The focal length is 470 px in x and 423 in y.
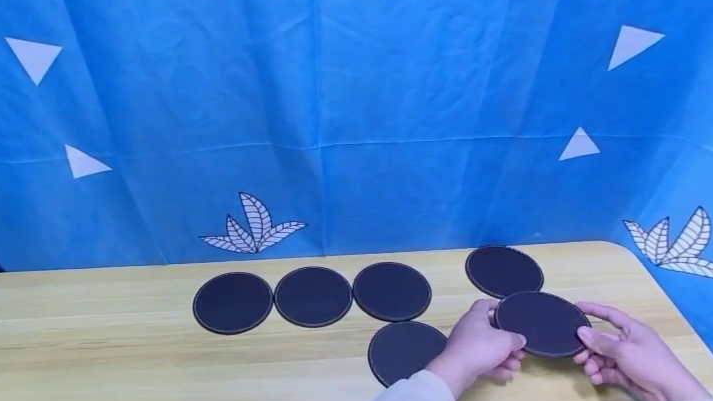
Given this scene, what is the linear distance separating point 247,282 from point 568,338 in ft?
1.395

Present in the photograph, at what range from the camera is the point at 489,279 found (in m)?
0.690

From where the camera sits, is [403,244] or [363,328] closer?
[363,328]

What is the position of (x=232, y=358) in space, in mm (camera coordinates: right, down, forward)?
(-158, 224, 588)

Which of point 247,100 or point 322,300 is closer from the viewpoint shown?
point 247,100

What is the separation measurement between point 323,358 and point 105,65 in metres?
0.450

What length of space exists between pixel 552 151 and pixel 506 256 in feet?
0.662

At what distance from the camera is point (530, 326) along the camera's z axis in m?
0.597

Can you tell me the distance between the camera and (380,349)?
0.600 m

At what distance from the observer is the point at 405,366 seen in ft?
1.925

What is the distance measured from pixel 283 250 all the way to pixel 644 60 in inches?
20.56

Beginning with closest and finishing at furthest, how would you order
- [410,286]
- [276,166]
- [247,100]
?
[247,100] → [276,166] → [410,286]

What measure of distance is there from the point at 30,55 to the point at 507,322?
634 millimetres

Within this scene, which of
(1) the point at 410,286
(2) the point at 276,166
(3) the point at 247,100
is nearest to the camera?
(3) the point at 247,100

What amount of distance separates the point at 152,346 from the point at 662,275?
28.96 inches

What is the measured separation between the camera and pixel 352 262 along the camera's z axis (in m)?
0.714

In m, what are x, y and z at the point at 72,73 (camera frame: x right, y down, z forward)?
(-0.298, -0.148, 0.476)

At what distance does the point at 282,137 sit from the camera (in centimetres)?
56.8

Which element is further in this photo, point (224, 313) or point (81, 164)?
point (224, 313)

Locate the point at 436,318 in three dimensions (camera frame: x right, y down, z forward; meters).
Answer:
(0.106, 0.175, 0.638)

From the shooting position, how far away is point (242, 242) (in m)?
0.686

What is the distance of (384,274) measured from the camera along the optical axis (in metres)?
0.697

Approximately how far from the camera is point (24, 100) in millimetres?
493
